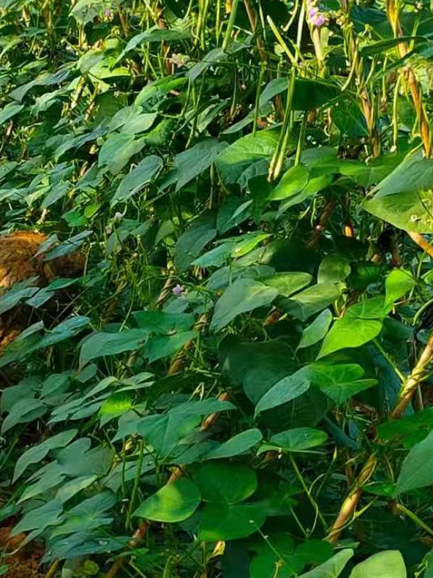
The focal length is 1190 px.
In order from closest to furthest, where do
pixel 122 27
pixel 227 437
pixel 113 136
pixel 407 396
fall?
1. pixel 407 396
2. pixel 227 437
3. pixel 113 136
4. pixel 122 27

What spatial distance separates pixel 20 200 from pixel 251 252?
1.70 metres

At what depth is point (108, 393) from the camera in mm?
1926

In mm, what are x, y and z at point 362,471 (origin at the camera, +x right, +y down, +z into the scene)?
(165, 206, 1352)

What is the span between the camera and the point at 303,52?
1.76 metres

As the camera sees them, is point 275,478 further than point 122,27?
No

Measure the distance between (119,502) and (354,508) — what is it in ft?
1.80

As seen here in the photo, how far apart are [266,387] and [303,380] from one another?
14cm

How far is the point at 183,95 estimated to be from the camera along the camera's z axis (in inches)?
73.2

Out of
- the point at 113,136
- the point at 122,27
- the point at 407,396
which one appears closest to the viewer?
the point at 407,396

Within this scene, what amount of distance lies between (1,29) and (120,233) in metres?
1.48

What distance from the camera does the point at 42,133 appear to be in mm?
2955

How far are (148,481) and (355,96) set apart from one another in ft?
2.13

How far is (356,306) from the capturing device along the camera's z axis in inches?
51.7

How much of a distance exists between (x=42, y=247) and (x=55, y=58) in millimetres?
748

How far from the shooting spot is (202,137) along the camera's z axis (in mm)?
1864

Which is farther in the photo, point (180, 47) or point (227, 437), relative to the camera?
point (180, 47)

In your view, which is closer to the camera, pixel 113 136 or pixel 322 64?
pixel 322 64

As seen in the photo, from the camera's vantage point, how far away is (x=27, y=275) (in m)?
2.66

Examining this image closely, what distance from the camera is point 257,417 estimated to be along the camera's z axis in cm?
143

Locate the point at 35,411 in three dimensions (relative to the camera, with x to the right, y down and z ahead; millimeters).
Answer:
(-329, 222, 2175)

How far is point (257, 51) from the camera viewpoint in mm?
1646

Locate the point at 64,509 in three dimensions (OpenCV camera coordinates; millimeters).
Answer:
(-227, 329, 1793)
